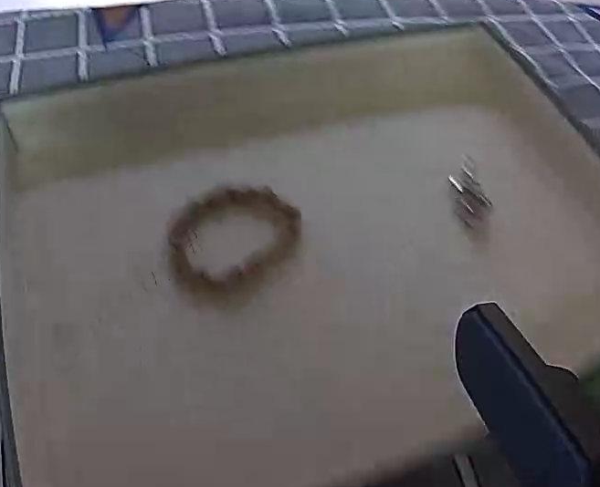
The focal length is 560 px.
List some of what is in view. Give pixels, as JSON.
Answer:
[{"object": "braided bracelet", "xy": [235, 246]}]

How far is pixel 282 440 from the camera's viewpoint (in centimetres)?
19.3

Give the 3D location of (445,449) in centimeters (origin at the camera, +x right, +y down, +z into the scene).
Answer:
(5.6, 7.8, 19.9)

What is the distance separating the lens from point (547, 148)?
301mm

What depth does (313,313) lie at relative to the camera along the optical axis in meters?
0.225

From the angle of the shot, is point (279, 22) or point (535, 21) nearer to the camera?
point (279, 22)

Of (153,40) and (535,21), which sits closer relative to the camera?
(153,40)

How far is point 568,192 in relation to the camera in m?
0.281

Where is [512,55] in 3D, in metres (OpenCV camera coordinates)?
(0.134, -0.109, 0.316)

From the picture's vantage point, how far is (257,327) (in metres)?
0.218

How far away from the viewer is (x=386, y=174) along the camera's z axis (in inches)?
10.78

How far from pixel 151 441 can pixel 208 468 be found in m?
0.022

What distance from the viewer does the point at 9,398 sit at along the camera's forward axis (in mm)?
155

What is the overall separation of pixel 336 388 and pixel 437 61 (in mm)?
203

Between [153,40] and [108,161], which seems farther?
[153,40]

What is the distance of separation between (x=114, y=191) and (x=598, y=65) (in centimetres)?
34.8

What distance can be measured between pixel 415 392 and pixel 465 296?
2.00 inches

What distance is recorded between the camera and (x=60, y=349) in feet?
0.659
